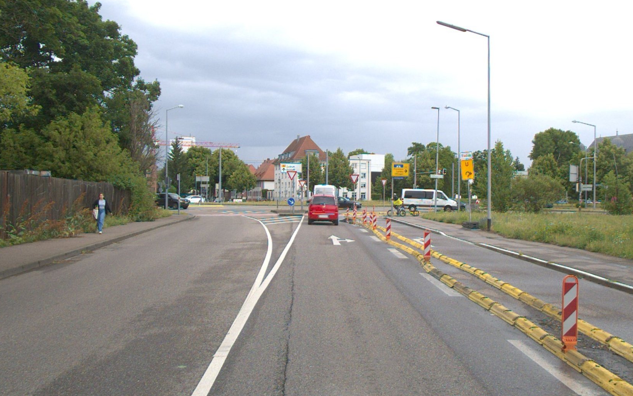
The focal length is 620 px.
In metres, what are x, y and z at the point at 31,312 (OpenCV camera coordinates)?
(-3.89, 1.48, 8.55)

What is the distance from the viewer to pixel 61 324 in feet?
25.1

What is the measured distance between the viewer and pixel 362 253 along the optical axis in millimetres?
16704

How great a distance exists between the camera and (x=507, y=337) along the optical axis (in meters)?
6.86

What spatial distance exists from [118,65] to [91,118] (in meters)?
11.1

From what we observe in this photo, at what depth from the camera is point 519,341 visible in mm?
6650

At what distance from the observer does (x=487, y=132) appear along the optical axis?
27.5m

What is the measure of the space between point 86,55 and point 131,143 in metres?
6.33

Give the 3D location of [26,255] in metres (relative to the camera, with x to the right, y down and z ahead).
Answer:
(-7.26, 1.38, 15.70)

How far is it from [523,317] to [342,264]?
6.54m

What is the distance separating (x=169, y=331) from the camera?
7.19 metres

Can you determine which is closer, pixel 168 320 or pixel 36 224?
pixel 168 320

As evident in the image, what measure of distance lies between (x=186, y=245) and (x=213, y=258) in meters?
4.94

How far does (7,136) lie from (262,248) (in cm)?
2550

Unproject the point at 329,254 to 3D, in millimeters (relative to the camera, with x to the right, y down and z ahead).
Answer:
(351, 1401, 16230)

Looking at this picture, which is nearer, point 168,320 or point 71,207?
point 168,320

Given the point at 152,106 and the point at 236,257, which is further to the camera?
the point at 152,106

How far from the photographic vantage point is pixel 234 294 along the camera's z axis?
972 centimetres

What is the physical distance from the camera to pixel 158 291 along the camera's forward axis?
10.4 meters

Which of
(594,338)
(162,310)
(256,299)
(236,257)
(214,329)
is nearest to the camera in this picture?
(594,338)

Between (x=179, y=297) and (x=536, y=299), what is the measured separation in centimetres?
534

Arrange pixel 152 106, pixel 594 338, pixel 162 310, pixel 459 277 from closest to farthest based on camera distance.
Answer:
pixel 594 338
pixel 162 310
pixel 459 277
pixel 152 106

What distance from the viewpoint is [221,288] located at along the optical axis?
10.4 m
